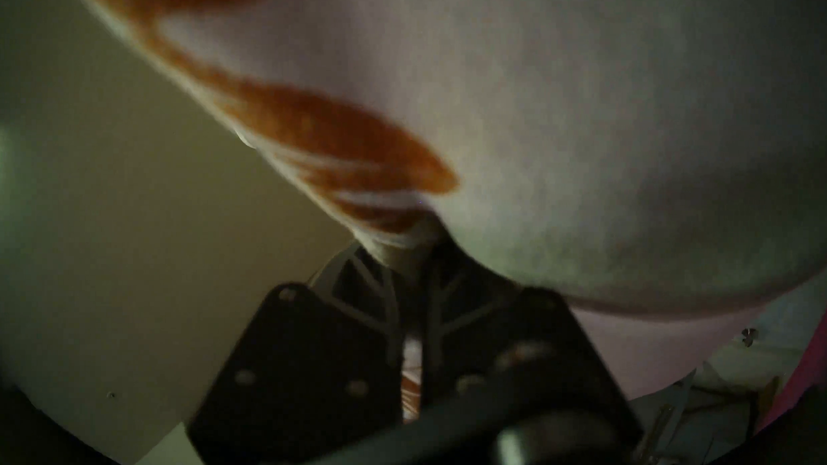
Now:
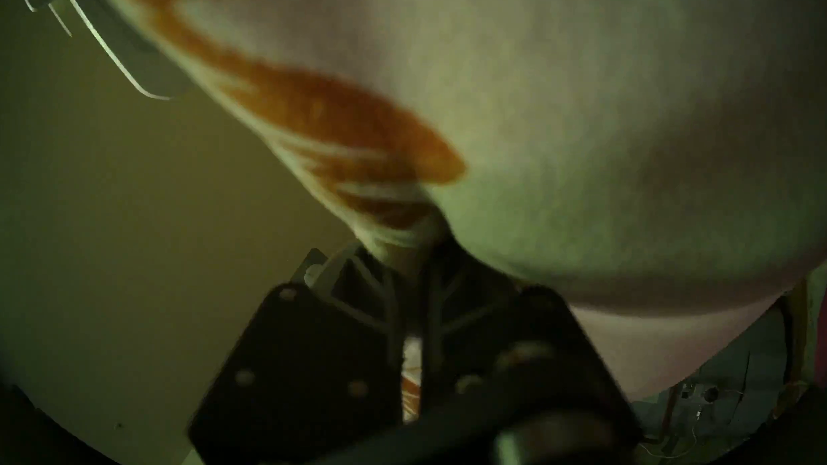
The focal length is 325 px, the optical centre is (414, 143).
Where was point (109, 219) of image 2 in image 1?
[149, 204]
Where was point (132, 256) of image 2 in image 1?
[165, 242]
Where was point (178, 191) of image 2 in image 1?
[219, 188]
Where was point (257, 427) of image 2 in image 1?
on the gripper
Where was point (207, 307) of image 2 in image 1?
[223, 299]
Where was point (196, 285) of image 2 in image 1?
[218, 278]
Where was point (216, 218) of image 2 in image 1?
[249, 218]
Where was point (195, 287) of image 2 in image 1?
[216, 279]
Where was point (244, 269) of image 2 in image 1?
[264, 269]
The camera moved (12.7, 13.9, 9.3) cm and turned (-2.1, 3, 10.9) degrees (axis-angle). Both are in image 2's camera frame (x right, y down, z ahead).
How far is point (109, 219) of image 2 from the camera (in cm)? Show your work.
Same point in image 1: (149, 204)
Lens distortion: too large to triangulate
Depth by eye ~ 125.0 cm
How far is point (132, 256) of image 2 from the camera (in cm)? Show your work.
Same point in image 1: (165, 242)
Lens distortion: too large to triangulate
Depth by eye ~ 131.8 cm
